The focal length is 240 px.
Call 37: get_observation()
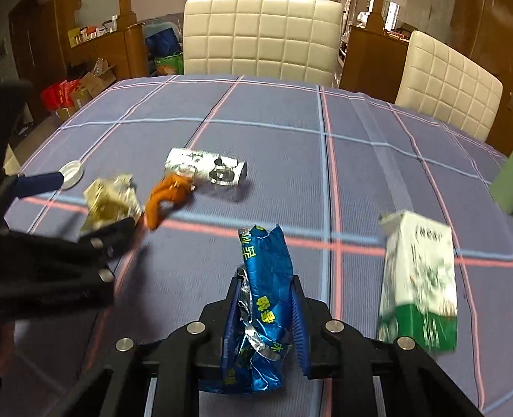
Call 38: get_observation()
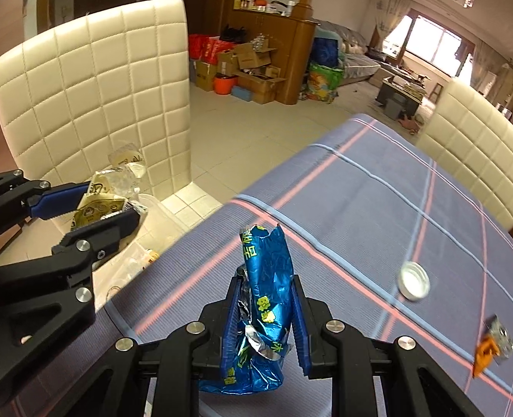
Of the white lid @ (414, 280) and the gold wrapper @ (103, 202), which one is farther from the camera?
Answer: the white lid
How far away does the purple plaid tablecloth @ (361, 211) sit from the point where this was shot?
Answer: 10.3 inches
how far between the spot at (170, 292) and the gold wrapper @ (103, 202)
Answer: 3.6 inches
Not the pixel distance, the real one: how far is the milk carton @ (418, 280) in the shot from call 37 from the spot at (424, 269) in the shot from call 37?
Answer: 0.5 inches
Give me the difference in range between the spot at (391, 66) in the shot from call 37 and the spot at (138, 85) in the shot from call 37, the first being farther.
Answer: 36.0 inches
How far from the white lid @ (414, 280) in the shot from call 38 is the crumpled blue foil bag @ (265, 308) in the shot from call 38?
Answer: 7.7 inches
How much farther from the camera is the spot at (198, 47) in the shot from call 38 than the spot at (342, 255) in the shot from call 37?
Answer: 70.9 inches
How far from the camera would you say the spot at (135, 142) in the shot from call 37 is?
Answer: 10.7 inches
